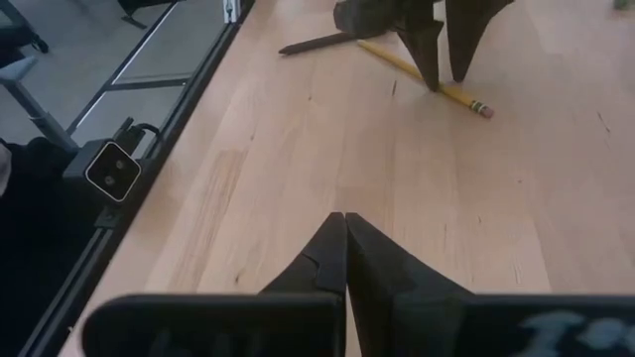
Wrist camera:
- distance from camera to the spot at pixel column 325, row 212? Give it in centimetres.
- 25.9 cm
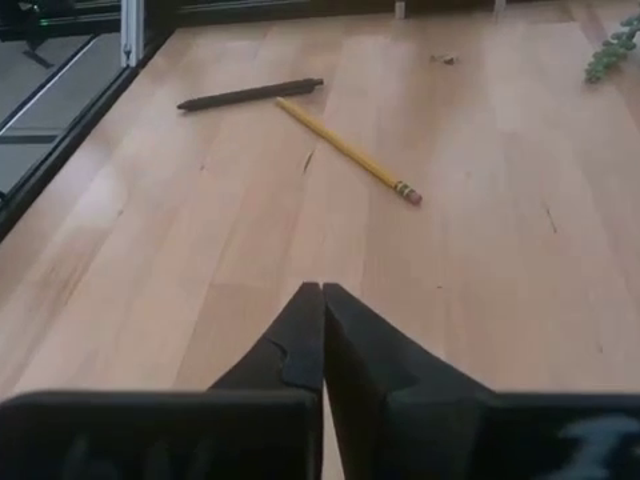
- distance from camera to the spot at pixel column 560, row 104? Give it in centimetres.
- 36.6 cm
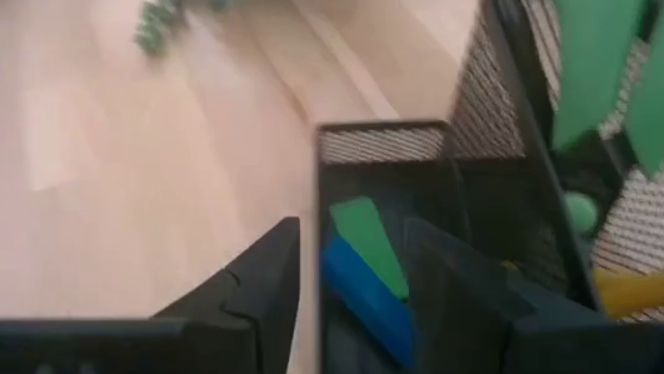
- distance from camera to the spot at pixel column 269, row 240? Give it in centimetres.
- 9.0 cm
